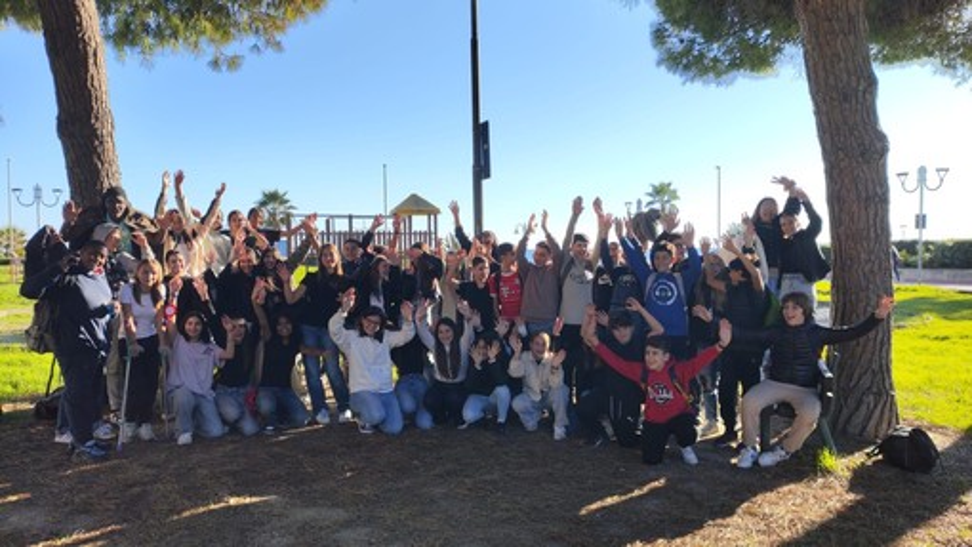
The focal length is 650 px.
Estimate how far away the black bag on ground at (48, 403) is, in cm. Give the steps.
Edges: (55, 389), (54, 420)
True size ≈ 29.2 cm
Size in the image = √((55 − 54)² + (420 − 389)²) = 31 px
Distance = focal length × true size ÷ size in the image = 650 × 29.2 ÷ 31 = 612.3 cm
